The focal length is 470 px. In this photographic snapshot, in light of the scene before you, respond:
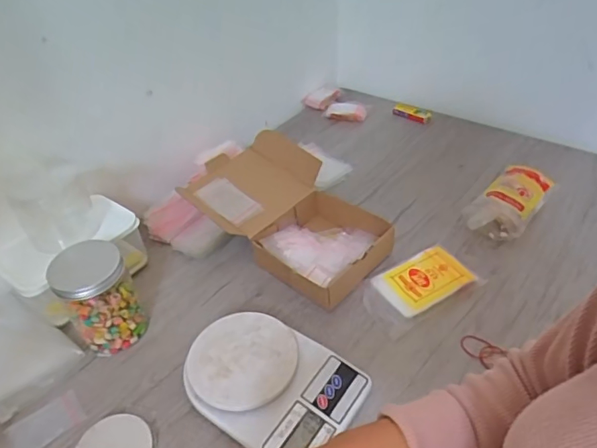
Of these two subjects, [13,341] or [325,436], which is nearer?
[325,436]

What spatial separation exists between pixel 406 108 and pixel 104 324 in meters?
0.794

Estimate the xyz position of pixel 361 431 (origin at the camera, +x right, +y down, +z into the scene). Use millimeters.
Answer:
(45, 150, 340)

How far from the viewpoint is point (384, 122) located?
1.062 m

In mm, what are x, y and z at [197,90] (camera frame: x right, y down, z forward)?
(-188, -247, 873)

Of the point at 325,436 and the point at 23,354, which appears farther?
the point at 23,354

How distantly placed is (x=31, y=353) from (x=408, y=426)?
53.8 cm

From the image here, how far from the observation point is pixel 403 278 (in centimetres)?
68.3

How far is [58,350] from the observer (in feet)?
2.110

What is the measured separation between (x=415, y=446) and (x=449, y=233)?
0.495 m

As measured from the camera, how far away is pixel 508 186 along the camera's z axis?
0.779 m

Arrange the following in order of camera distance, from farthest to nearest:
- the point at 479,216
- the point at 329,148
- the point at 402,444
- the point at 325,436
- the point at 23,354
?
the point at 329,148 → the point at 479,216 → the point at 23,354 → the point at 325,436 → the point at 402,444

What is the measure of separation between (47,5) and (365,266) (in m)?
0.562

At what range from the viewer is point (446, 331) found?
24.58 inches

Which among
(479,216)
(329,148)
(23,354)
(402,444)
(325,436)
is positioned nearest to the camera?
(402,444)

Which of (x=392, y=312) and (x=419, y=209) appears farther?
(x=419, y=209)

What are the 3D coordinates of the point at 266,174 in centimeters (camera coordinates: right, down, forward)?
(-5.8, -9.1, 85.5)

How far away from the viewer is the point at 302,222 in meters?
0.787

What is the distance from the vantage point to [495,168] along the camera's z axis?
88.7cm

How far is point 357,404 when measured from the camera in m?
0.550

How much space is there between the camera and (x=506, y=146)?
37.30 inches

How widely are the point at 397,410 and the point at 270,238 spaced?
16.34 inches

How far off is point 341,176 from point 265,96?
0.922 ft
